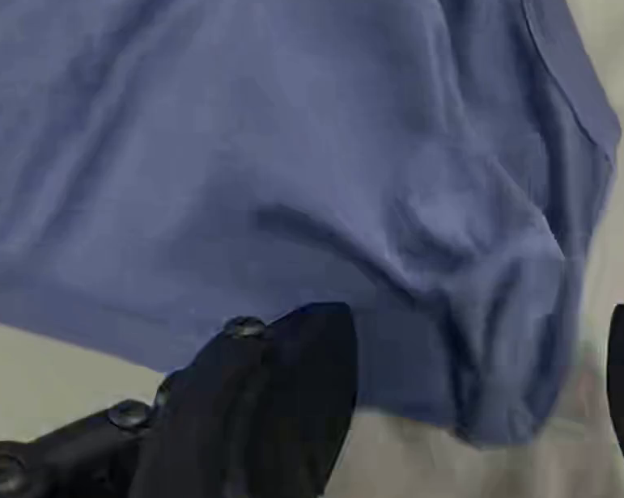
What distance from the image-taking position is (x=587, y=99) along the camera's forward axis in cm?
13.0

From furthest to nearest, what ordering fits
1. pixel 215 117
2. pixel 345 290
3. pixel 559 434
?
1. pixel 215 117
2. pixel 345 290
3. pixel 559 434

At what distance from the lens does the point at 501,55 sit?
14.6 centimetres

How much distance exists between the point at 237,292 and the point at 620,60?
6.29 inches

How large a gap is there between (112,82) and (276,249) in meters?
0.109

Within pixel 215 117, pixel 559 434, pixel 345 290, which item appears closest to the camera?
pixel 559 434

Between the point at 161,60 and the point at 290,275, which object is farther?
the point at 161,60

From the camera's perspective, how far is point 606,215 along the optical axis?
0.402 ft

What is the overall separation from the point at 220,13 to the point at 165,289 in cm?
11.7

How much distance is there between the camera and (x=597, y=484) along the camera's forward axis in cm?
10.6

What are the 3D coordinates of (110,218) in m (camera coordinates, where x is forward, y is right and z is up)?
(0.168, -0.076, 0.007)

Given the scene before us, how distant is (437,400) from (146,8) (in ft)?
0.674

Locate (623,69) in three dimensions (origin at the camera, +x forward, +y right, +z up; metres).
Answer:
(0.130, 0.112, 0.062)

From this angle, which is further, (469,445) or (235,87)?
(235,87)

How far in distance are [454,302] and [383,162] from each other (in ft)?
0.170

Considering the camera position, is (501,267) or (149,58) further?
(149,58)

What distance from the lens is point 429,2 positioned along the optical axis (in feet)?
0.513

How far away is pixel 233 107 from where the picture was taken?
16.8cm

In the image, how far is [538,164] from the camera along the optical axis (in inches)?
5.27

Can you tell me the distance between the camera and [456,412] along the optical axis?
0.403 feet

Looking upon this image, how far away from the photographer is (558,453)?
0.112 meters

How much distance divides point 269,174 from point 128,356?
0.268 ft

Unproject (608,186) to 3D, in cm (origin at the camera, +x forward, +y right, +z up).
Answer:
(12.4, 9.2, 1.6)
